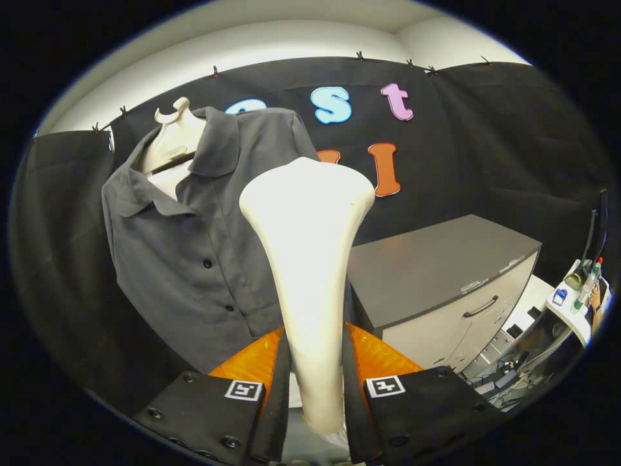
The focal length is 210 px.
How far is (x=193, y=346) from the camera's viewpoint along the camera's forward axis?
406 millimetres

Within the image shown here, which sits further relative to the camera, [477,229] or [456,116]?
[456,116]

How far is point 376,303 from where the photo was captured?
41.0 centimetres

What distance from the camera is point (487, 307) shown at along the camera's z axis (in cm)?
38.4

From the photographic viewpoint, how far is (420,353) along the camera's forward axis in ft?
1.475

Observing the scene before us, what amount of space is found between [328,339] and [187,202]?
0.359m

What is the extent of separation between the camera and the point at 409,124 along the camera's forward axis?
1.048 m

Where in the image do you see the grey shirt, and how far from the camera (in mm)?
(185, 246), 366 mm

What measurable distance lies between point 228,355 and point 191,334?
11.3 cm

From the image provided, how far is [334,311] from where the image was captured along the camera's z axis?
0.374 ft

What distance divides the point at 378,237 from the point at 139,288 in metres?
1.207

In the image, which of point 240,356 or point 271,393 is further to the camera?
point 240,356

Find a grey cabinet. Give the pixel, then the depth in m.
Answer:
(446, 272), 0.437 m

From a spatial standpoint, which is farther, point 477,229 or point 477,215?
point 477,215

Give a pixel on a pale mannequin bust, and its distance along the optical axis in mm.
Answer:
(174,140), 314 mm

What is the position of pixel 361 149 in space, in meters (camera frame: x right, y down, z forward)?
(0.279, -0.527, 1.061)

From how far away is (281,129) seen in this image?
14.29 inches

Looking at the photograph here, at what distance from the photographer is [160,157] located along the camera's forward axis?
0.320 metres

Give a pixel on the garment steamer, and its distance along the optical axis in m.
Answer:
(309, 259), 0.114 m

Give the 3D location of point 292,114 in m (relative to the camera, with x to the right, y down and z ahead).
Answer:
(-0.039, -0.277, 0.370)

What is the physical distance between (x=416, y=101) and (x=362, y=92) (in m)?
0.391
